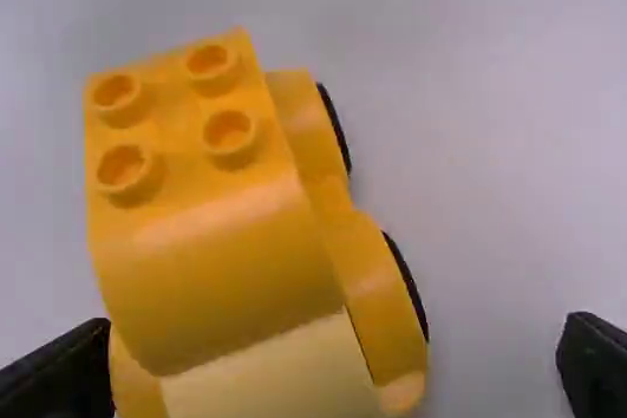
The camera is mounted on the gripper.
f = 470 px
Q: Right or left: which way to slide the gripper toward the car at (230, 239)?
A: left
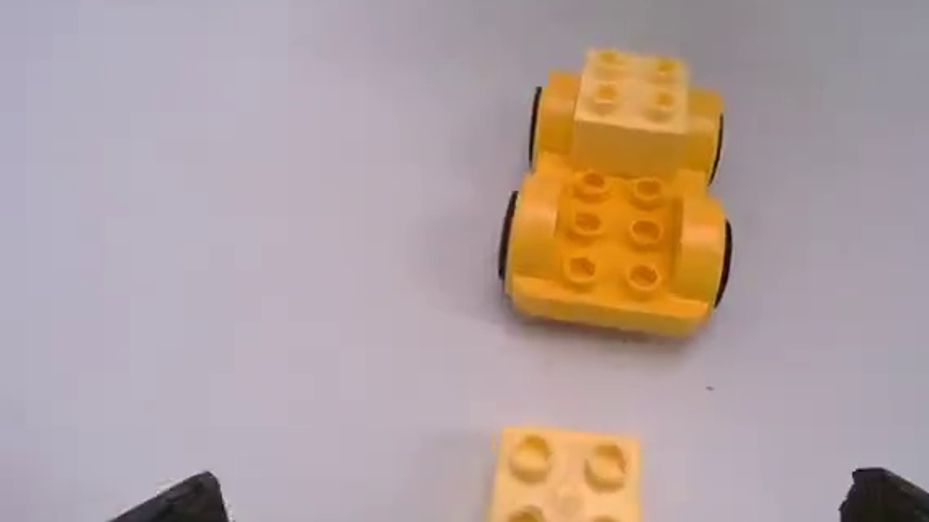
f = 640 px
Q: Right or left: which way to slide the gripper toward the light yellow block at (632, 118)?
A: right
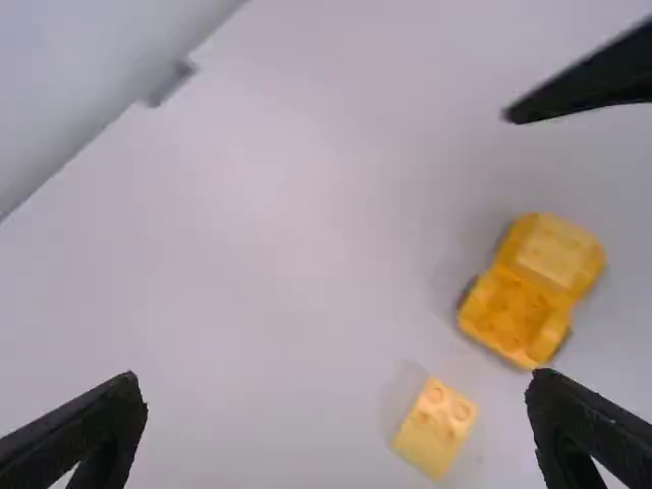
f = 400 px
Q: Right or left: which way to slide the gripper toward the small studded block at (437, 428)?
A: right
